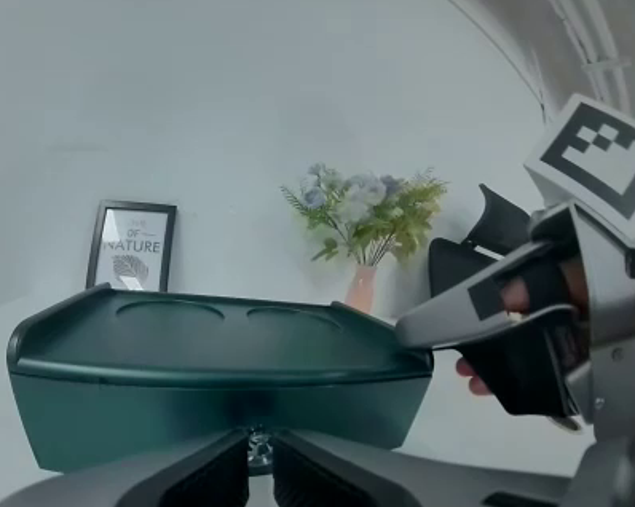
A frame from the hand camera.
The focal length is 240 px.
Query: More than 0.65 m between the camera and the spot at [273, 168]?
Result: No
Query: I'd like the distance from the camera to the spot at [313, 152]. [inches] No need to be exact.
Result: Approximately 22 in.
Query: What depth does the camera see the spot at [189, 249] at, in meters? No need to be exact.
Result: Looks like 0.44 m.
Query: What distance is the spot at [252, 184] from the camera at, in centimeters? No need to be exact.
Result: Approximately 50 cm.
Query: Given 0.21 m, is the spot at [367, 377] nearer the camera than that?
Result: Yes
